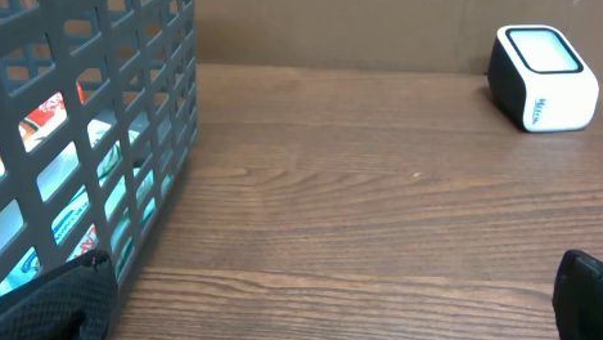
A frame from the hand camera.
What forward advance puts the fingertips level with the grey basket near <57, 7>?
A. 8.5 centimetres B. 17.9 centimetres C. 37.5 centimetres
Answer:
A
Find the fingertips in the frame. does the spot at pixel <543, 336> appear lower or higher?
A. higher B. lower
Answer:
B
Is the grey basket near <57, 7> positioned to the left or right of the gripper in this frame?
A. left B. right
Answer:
A
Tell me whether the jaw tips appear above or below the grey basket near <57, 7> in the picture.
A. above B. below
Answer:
B
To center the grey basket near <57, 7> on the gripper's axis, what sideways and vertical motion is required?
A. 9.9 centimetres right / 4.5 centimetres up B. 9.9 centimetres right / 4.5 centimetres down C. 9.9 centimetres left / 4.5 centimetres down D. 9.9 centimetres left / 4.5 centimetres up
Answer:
D
